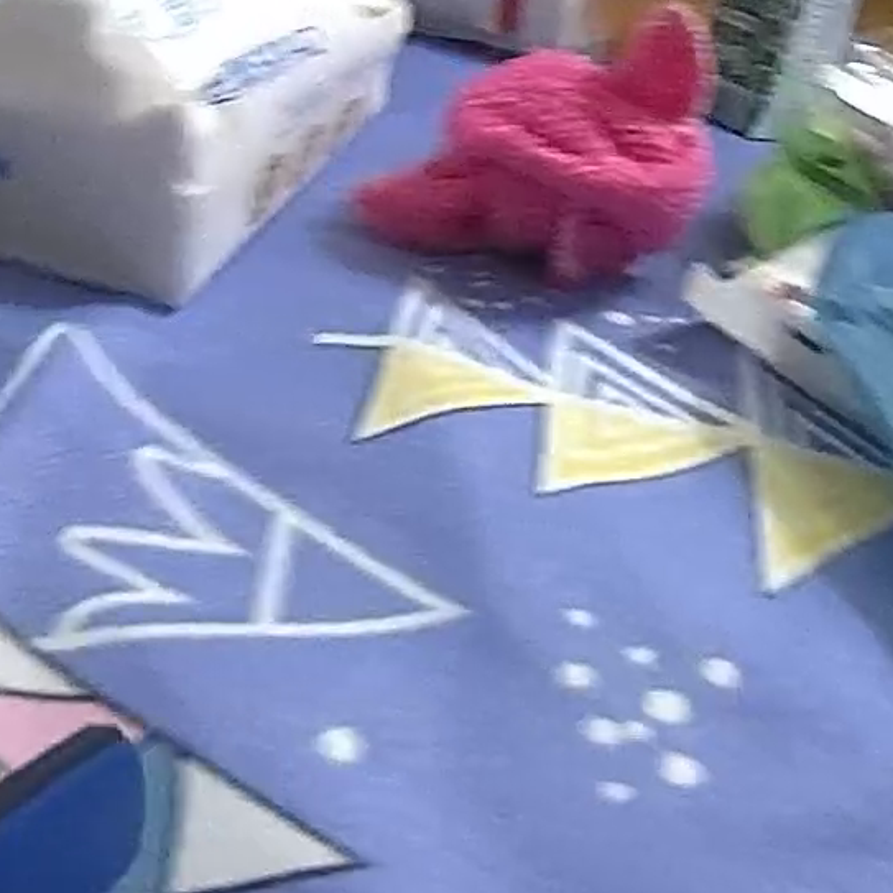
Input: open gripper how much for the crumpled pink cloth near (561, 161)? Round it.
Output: About 6 centimetres
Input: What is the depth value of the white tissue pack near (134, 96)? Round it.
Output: About 23 centimetres
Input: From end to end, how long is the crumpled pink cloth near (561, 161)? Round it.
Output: About 9 centimetres
